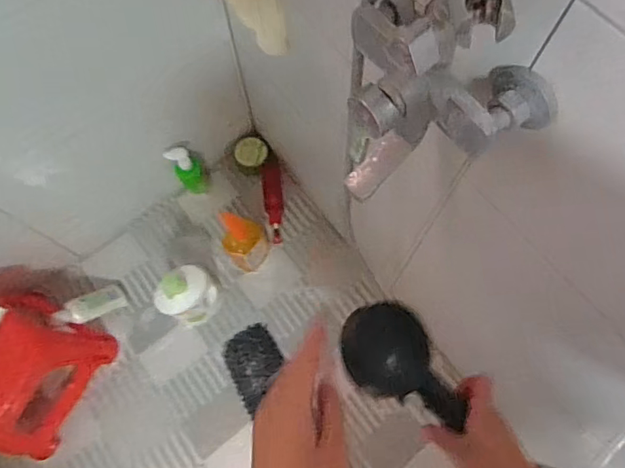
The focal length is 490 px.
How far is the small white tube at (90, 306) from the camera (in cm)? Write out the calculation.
Endpoints: (54, 320), (125, 293)
Actual size: about 18.5 cm
Size in the image = sqrt((125 - 54)^2 + (320 - 293)^2) = 76 px
Depth = focal length * actual size / size in the image = 490 * 18.5 / 76 = 119.3 cm
